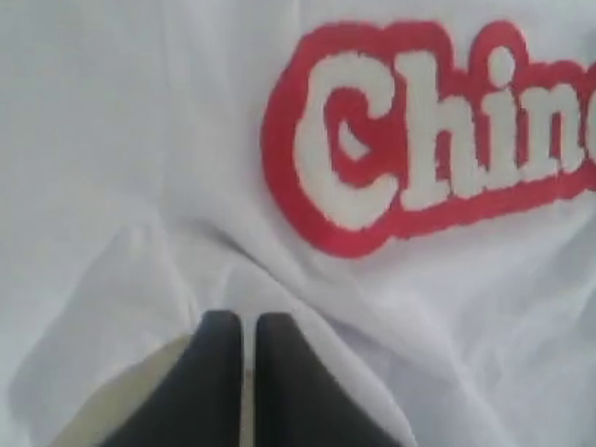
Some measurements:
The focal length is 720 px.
Query: Which one is deeper in the image, the spot at (x=538, y=189) or the spot at (x=181, y=149)?
Result: The spot at (x=538, y=189)
Query: Could you work out the distance between the spot at (x=574, y=208) and the spot at (x=338, y=187)? Measure in cm.
Result: 14.7 cm
Query: Say the depth of the spot at (x=338, y=187). Measure in cm.
Result: 27.0 cm
Query: what depth is the spot at (x=574, y=208) at
Measure in cm.
Result: 35.7 cm
